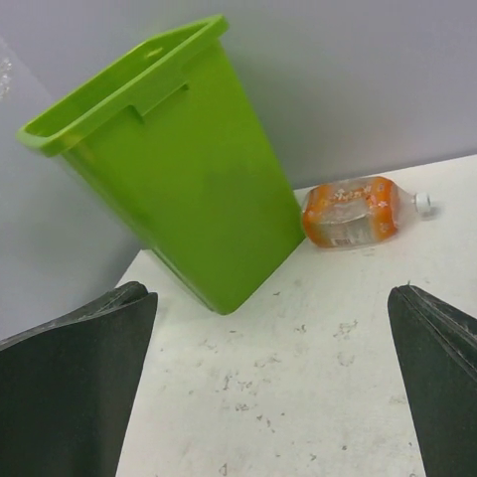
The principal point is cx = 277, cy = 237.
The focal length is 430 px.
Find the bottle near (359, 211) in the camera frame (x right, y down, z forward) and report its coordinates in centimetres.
(12.3, -4.1, 65.8)
